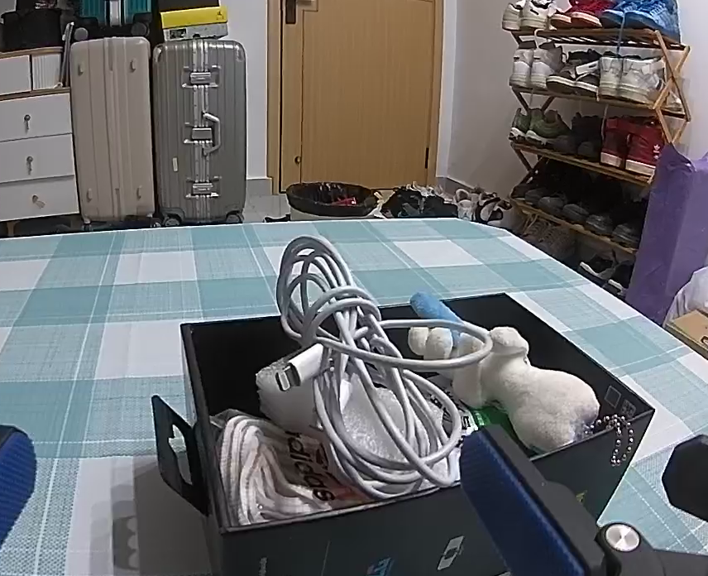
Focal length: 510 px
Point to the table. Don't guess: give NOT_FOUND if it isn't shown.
<21, 328>
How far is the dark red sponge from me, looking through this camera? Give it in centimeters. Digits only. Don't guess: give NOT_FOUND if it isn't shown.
NOT_FOUND
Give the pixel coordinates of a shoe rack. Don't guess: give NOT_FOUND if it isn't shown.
<592, 121>
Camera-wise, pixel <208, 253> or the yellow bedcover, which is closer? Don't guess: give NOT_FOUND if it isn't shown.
NOT_FOUND
